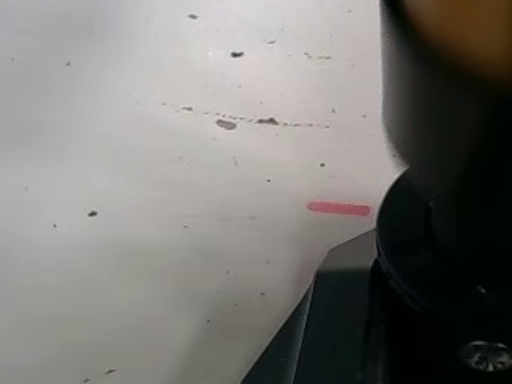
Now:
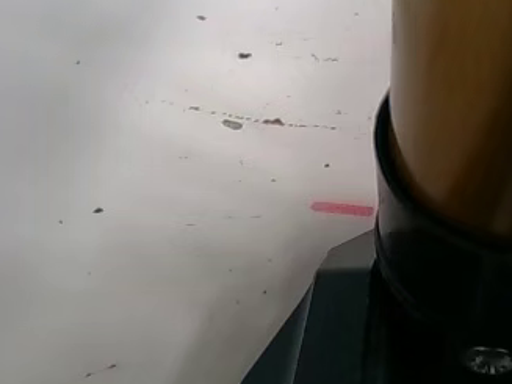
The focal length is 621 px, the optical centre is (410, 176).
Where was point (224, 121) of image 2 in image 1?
[218, 121]
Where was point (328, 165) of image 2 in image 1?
[323, 164]
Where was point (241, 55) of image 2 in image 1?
[234, 54]
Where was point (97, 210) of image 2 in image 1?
[92, 214]
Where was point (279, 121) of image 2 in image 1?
[273, 120]
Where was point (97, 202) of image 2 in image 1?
[91, 205]
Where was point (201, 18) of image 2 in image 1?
[192, 16]
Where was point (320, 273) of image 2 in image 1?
on the gripper
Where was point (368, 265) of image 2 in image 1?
on the gripper
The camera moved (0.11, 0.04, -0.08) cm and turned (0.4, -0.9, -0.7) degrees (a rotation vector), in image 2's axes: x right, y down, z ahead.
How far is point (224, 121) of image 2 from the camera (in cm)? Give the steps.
In image 1: (218, 121)
Lens distortion: small
With the camera's turn undone = (218, 121) rotated by (-0.4, 0.9, 0.7) degrees = (229, 123)
Parallax in x = 229 − 224 = 5 px, too small to triangulate
Depth by eye ≈ 12.4 cm
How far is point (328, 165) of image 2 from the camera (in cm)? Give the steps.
In image 1: (323, 164)
Lens distortion: small
With the camera's turn undone = (323, 164) rotated by (-0.4, 0.9, 0.7) degrees = (333, 167)
Parallax in x = 333 − 328 = 5 px, too small to triangulate
Depth by eye ≈ 11.8 cm
